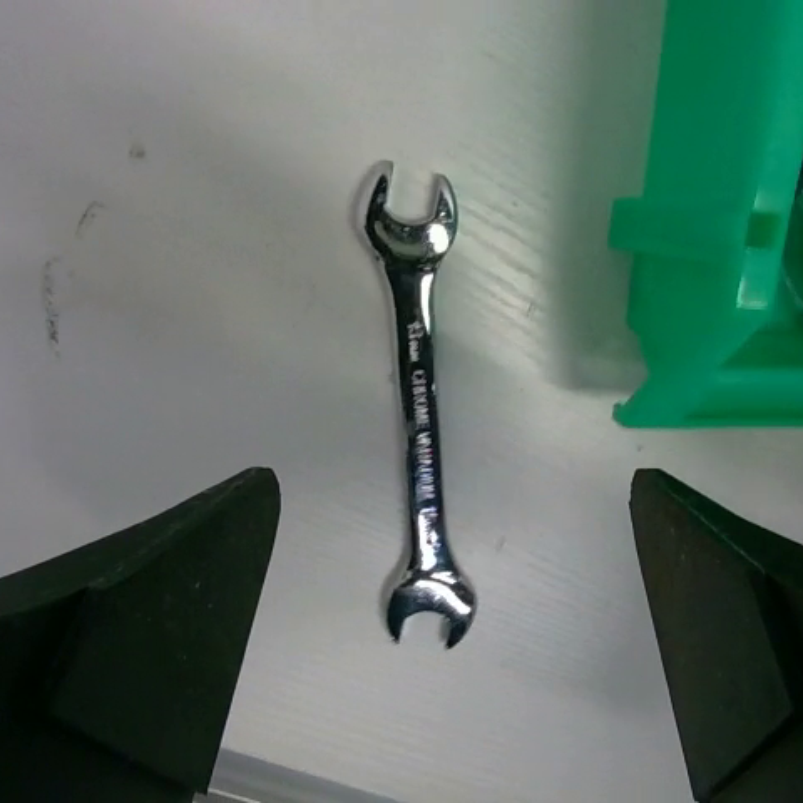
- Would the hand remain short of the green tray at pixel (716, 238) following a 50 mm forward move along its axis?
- No.
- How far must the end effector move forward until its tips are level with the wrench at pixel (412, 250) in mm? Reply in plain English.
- Measured along the approach axis, the fingertips are short of the wrench at pixel (412, 250) by 78 mm.
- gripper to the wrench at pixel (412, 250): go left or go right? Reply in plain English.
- Horizontally, the wrench at pixel (412, 250) is offset from the gripper to the left.
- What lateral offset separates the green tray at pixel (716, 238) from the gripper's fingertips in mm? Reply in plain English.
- Relative to the jaws, the side-to-side position of the green tray at pixel (716, 238) is 55 mm to the right.
